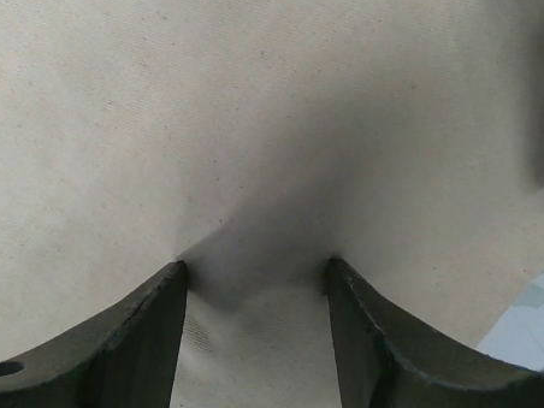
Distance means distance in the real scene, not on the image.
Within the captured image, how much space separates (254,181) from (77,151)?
54mm

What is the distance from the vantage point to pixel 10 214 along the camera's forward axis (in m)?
0.146

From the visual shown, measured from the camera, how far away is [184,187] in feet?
0.473

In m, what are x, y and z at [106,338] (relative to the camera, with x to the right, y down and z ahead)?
(-0.030, 0.025, 0.087)

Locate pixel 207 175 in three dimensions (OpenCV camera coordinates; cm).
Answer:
(-1.9, -0.9, 14.3)

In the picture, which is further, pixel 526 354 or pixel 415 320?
pixel 526 354

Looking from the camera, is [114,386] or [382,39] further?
[382,39]

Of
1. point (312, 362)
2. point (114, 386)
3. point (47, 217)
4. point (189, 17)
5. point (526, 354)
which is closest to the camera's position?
point (114, 386)

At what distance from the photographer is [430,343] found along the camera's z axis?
83 mm

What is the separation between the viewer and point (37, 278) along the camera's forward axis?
5.99 inches

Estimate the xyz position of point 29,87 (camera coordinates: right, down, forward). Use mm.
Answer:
(-69, -33, 134)

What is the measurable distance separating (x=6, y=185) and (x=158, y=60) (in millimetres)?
61

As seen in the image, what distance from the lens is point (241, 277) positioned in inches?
6.18

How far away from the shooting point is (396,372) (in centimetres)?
7.0

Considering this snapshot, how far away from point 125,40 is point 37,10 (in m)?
0.024

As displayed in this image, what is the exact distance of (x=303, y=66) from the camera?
13.1cm

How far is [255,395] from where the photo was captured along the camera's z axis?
179 millimetres

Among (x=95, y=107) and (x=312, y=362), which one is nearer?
(x=95, y=107)

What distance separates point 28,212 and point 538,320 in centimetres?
19.7

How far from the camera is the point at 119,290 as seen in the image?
0.155 metres

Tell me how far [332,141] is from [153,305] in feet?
0.230

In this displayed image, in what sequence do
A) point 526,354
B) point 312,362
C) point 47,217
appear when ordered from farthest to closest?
point 526,354, point 312,362, point 47,217

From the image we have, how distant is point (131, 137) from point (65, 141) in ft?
0.065
